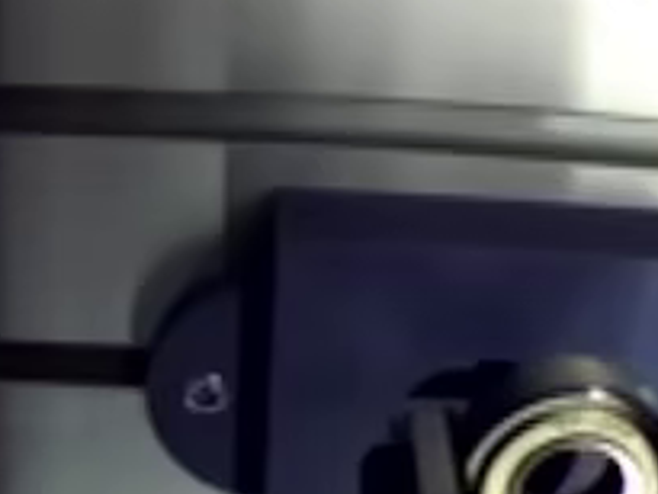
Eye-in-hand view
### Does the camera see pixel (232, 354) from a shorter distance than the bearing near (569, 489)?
No

